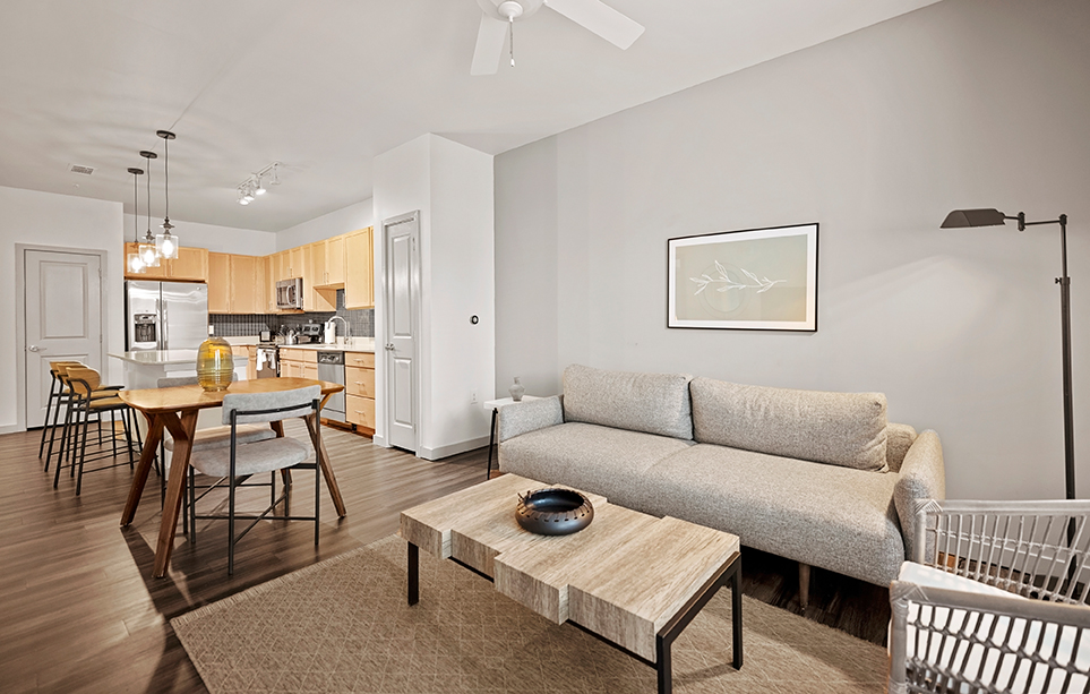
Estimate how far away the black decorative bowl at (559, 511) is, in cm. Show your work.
Endpoints: (515, 511), (594, 511)
Real size ≈ 27.8 cm
Size in the image = 594 - 515 = 79 px
Focal length ≈ 500 px
Depth = focal length × real size / size in the image = 500 × 27.8 / 79 = 175.9 cm
